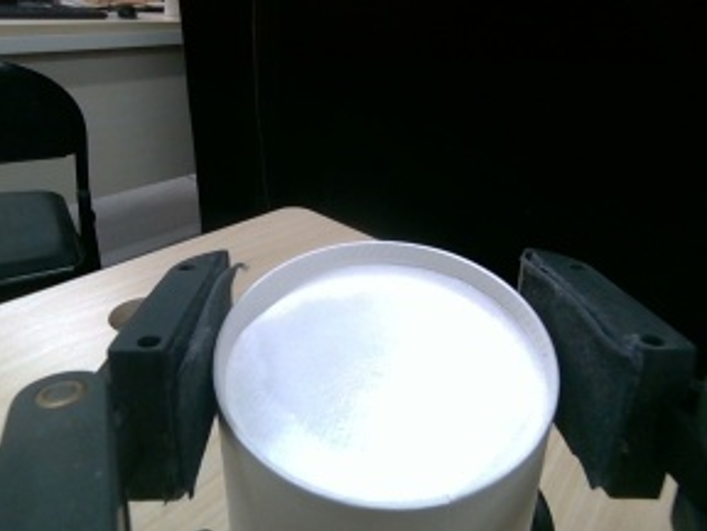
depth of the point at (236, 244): 526 millimeters
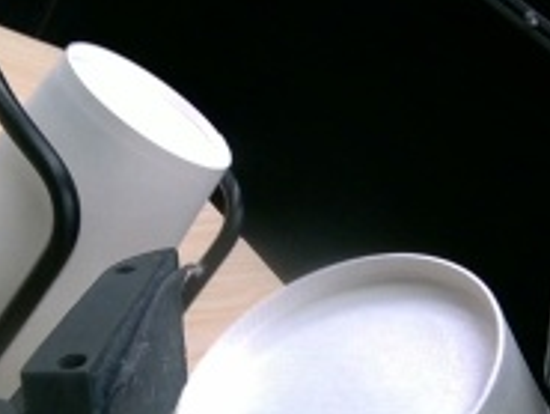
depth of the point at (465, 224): 1153 millimeters
